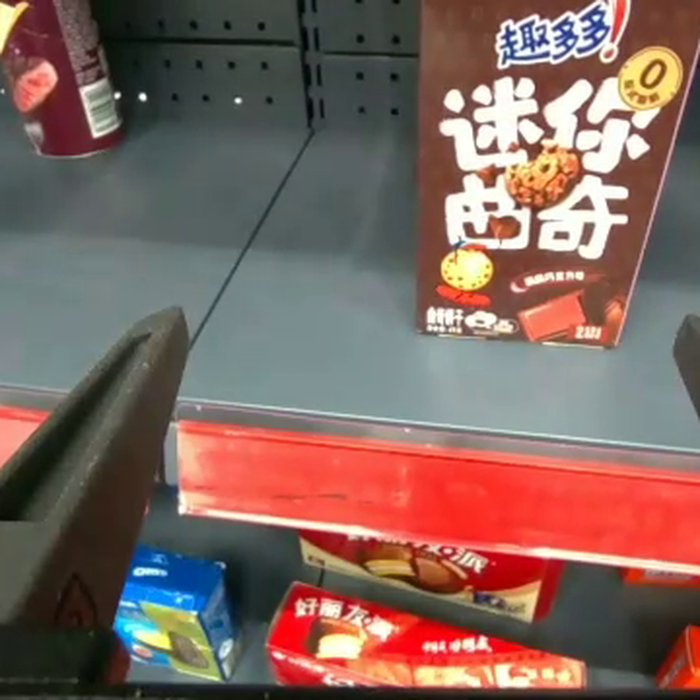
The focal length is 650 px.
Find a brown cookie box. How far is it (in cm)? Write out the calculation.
Position in the image: (553, 166)
Edge pixels: (421, 165), (664, 173)
Size in the image = sqrt((664 - 421)**2 + (173 - 165)**2) = 243 px
Actual size ~ 8.3 cm
Distance = focal length * actual size / size in the image = 650 * 8.3 / 243 = 22.2 cm
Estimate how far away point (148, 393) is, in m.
0.101
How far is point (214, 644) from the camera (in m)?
0.524
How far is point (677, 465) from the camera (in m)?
0.230
